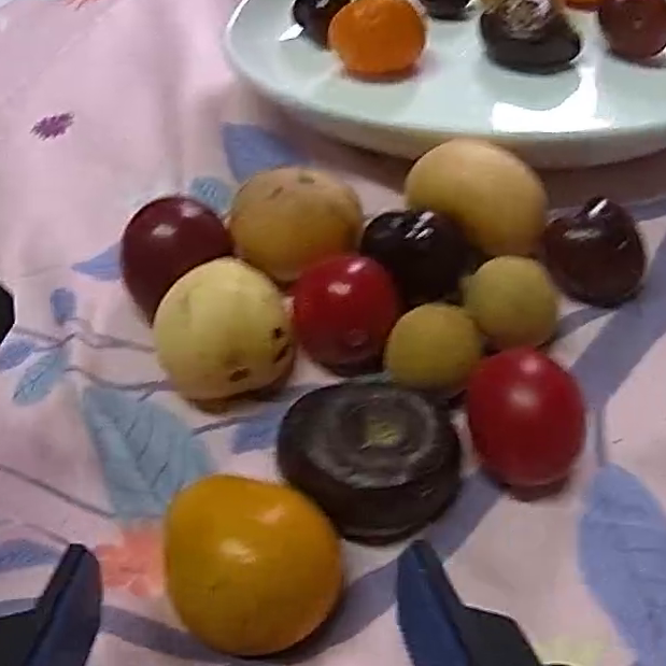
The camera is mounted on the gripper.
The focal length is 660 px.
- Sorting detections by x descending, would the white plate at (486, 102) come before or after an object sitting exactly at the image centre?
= before
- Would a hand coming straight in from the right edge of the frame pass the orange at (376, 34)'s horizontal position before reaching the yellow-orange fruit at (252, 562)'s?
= yes
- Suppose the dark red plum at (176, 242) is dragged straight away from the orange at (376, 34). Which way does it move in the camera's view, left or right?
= left
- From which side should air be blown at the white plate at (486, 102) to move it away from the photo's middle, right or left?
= left
